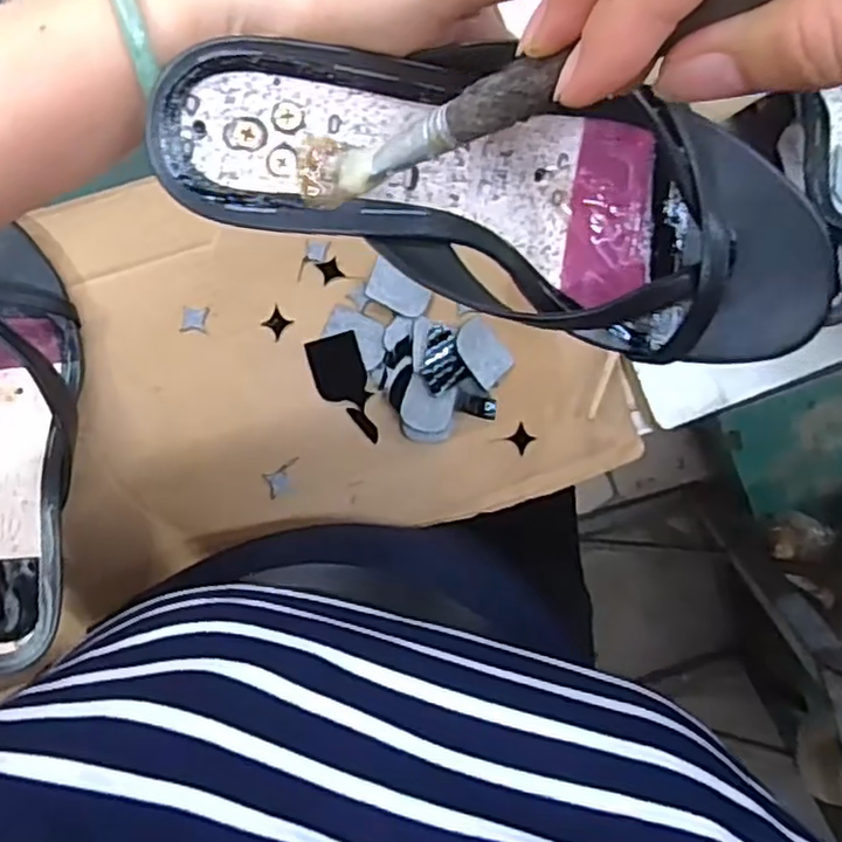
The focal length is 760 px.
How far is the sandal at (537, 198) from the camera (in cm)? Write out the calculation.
Edge pixels: (165, 72), (837, 293)
Physical span ≈ 23.9 cm
Apparent span = √((837 − 165)² + (293 − 72)²) = 707 px
Distance = focal length × physical span / apparent span = 760 × 23.9 / 707 = 25.7 cm
